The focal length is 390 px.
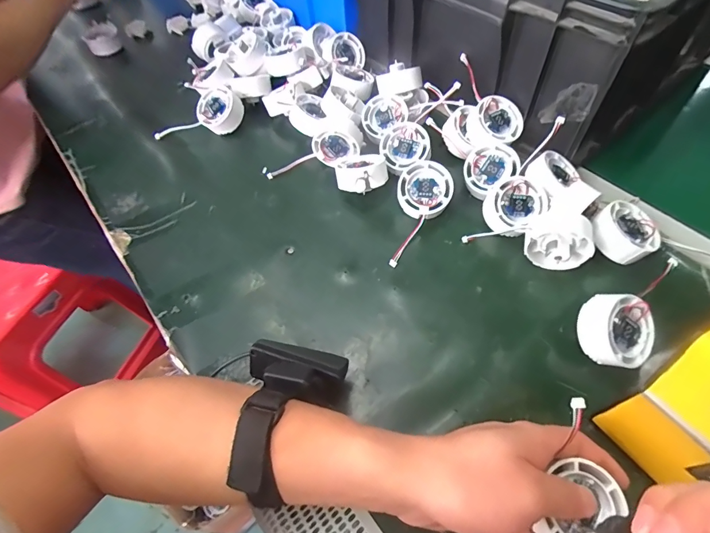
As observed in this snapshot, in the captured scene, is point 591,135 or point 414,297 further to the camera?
point 591,135

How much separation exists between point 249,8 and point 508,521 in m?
0.752

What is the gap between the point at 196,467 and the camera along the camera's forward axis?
24.1cm

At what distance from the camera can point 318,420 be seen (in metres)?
0.241

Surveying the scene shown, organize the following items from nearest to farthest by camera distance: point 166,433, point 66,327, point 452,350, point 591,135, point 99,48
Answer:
point 166,433
point 452,350
point 591,135
point 99,48
point 66,327

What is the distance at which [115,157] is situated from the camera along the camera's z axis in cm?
52.0

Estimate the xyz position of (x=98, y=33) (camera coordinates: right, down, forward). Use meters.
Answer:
(-0.422, -0.384, 0.649)

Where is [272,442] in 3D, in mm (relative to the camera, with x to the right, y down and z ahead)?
(-49, 104, 233)

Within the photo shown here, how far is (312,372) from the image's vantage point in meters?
0.278

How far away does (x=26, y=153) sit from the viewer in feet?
2.107

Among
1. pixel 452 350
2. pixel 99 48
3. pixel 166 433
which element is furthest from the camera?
pixel 99 48

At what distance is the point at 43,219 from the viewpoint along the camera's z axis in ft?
2.022

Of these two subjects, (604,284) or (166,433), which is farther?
(604,284)

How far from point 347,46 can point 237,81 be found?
0.509 feet

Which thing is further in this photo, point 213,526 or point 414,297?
point 213,526

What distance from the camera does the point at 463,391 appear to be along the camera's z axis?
12.07 inches

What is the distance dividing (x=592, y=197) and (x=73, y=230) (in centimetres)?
74.4

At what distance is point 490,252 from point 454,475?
0.240m

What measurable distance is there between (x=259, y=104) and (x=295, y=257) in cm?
25.6

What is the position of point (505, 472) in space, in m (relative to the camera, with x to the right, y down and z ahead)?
(0.079, 0.108, 0.207)

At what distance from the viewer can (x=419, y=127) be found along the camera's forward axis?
17.05 inches

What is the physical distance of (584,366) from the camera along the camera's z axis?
0.320m

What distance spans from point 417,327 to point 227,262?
0.652 feet
